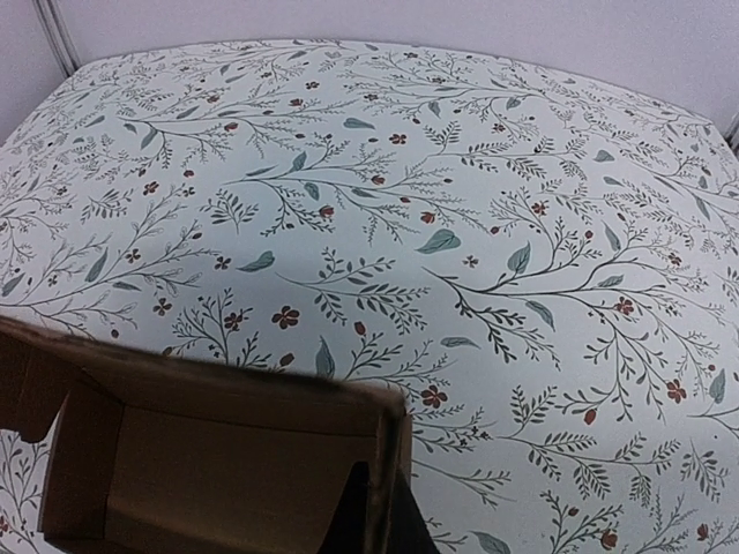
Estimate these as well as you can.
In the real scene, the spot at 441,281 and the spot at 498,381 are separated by 8 centimeters, point to point.
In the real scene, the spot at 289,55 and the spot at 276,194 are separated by 27 centimeters, point to point.
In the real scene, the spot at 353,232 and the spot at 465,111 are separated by 20 centimeters, point to point.
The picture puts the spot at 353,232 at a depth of 29 centimeters.
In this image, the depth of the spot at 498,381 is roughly 22 centimeters.
